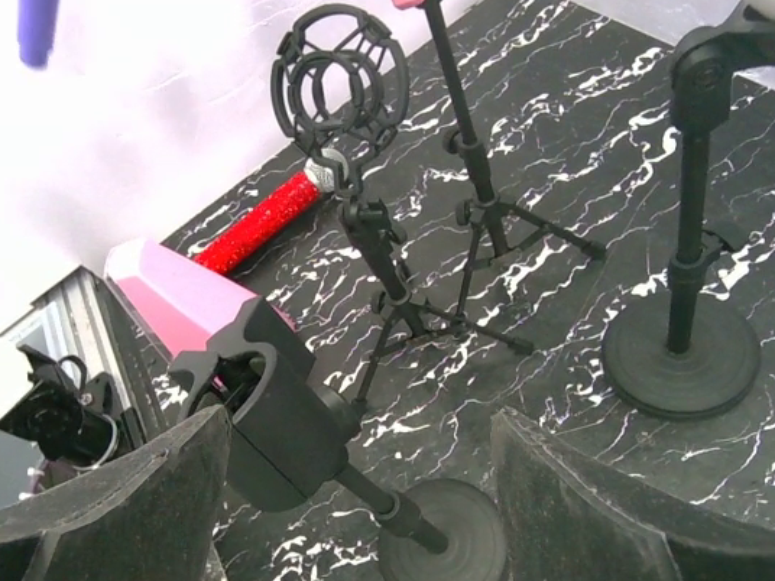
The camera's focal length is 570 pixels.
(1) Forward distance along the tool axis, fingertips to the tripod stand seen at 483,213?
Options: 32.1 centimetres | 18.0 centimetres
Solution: 32.1 centimetres
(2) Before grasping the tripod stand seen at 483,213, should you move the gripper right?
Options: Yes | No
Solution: Yes
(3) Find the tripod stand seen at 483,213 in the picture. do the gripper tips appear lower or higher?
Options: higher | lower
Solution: lower
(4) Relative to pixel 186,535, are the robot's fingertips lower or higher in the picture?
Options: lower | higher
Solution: higher
